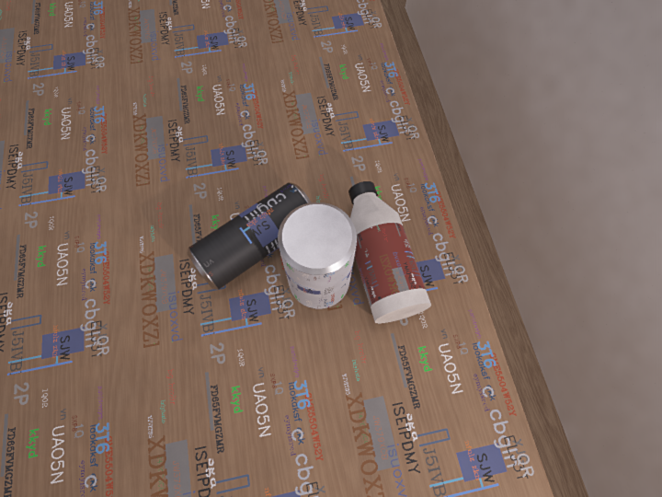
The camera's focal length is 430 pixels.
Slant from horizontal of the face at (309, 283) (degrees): 90
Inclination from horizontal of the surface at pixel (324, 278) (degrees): 89
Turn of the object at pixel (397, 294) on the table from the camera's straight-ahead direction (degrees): 17
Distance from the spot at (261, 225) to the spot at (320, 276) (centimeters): 11.4
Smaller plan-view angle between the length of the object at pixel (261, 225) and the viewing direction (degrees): 50
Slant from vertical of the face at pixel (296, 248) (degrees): 90
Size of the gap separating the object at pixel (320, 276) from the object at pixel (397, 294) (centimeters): 0.8
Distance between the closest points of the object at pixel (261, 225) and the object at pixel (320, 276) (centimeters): 1.6
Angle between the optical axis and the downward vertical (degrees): 22
